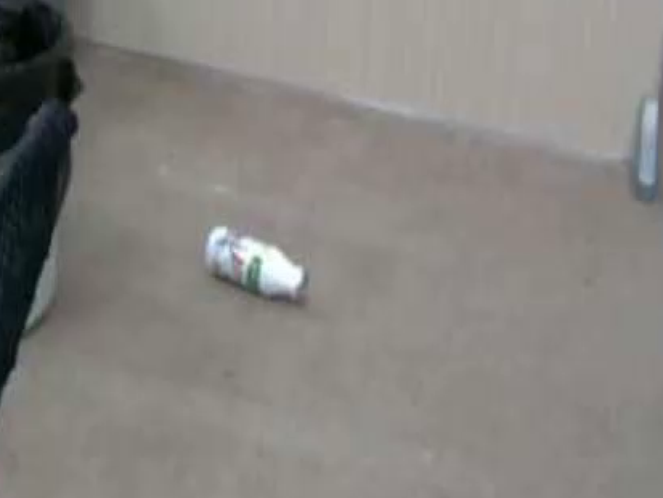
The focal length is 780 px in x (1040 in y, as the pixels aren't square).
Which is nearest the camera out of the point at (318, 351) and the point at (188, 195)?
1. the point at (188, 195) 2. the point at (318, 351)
2.
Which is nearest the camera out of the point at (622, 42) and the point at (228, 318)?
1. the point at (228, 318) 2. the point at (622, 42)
1.
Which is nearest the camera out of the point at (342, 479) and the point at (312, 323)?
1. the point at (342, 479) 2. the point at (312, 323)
1.
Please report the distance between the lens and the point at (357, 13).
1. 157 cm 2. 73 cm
1.
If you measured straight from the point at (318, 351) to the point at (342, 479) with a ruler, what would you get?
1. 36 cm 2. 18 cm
2.
